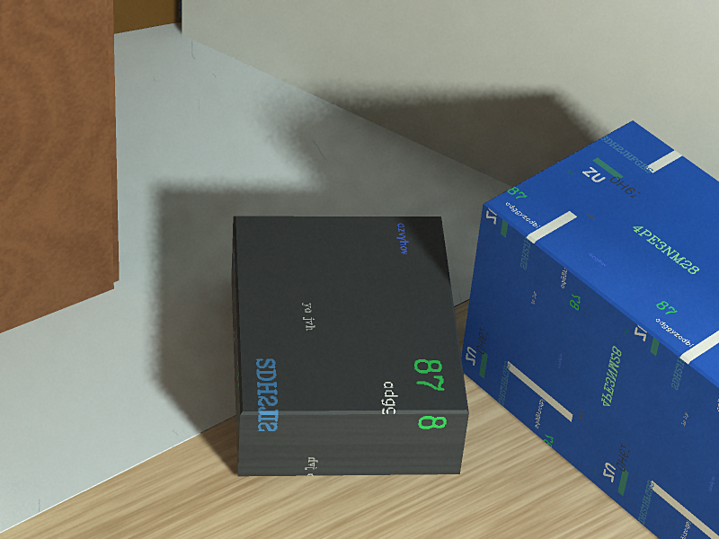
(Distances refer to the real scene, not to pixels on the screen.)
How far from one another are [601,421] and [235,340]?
120 mm

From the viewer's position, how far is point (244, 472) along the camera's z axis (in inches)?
25.50

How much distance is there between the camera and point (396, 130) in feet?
2.54

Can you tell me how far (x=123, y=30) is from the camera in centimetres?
80.6

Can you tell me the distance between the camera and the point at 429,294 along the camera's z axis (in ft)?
2.20

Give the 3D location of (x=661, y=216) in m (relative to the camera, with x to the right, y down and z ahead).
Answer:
(0.092, -0.016, 0.638)

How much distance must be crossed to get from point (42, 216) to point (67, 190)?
0.01 m

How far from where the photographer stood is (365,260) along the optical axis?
680mm

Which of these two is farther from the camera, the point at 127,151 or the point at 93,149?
the point at 127,151

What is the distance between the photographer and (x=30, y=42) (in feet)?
2.02

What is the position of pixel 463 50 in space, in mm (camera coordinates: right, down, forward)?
(36, -77, 732)

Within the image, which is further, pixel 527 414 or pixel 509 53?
pixel 509 53

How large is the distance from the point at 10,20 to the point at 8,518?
15.1cm

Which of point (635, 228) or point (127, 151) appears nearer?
point (635, 228)

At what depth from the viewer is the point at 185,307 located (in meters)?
0.70

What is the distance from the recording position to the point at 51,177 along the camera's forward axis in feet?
2.15

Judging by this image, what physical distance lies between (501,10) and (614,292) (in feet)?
0.46
